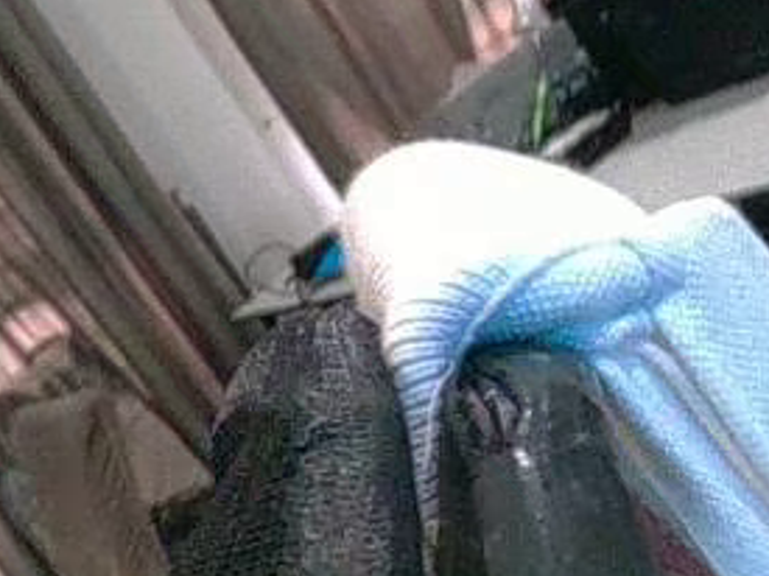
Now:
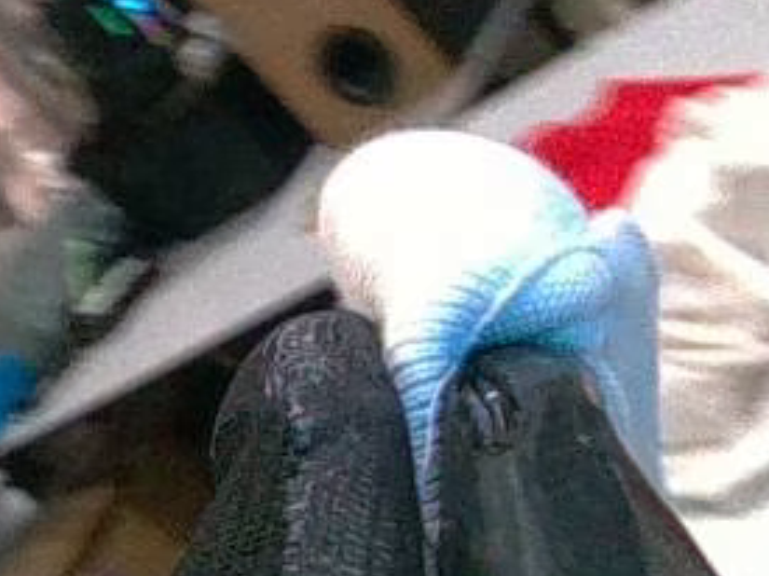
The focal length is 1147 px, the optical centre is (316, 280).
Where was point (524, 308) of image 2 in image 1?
moved
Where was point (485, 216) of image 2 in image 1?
moved
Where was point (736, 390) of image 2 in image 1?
out of view
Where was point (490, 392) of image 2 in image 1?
on the gripper
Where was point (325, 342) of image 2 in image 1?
on the gripper
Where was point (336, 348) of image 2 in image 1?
on the gripper
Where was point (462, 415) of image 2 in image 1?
on the gripper
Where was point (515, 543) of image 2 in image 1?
on the gripper
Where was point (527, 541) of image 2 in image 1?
on the gripper
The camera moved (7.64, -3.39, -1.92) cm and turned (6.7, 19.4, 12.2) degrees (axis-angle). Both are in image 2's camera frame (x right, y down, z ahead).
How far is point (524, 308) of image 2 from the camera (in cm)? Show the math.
In image 1: it moved, so can't triangulate
Depth ≈ 8.0 cm
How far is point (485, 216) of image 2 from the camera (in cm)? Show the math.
In image 1: it moved, so can't triangulate
Depth ≈ 8.5 cm
